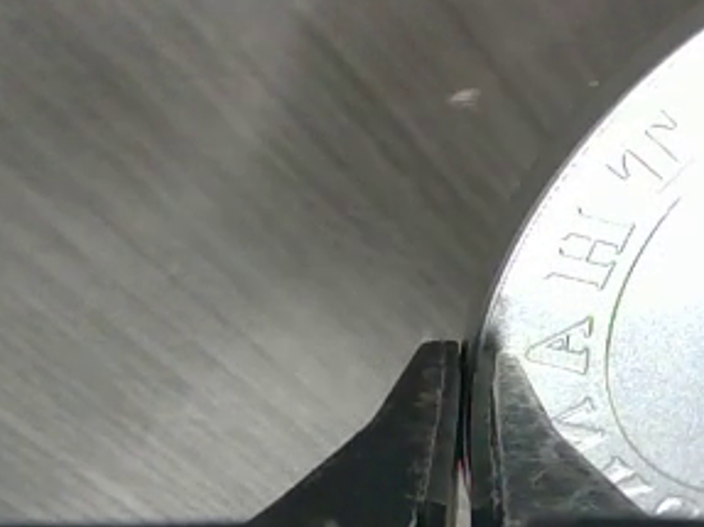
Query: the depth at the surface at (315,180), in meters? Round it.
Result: 0.21
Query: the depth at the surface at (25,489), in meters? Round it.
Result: 0.21
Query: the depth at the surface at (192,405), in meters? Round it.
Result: 0.21
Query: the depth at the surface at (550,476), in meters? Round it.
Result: 0.09
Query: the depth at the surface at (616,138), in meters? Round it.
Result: 0.13
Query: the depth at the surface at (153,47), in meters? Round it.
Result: 0.19
